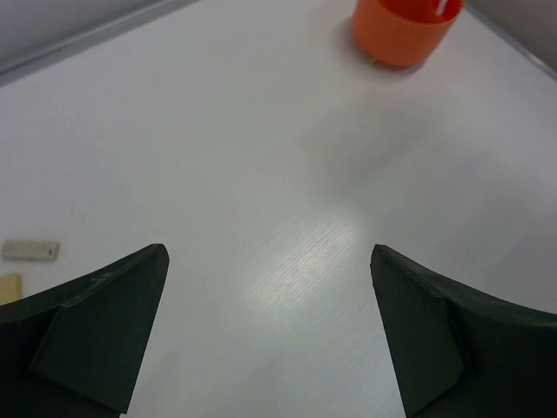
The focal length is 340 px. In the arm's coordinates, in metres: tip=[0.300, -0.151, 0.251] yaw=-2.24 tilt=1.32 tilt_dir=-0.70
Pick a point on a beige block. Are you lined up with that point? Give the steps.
Beige block: pixel (10, 283)
Spot straight below the gripper: (251, 322)
Error right in the picture ≈ -0.252 m
Error up in the picture ≈ 0.034 m
Picture right, in the arm's axes = (cos(yaw), sin(yaw)) = (cos(-2.24), sin(-2.24)) = (-0.620, -0.784)
Picture up, in the arm's axes = (-sin(yaw), cos(yaw)) = (0.784, -0.620)
Move = error right × picture right + error up × picture up = -0.252 × (-0.620, -0.784) + 0.034 × (0.784, -0.620) = (0.183, 0.176) m
New position = tip + move = (0.300, -0.151) + (0.183, 0.176) = (0.483, 0.025) m
Distance to move = √(0.183² + 0.176²) = 0.254 m
Lined up (within 0.02 m)? 0.254 ≥ 0.02, so no
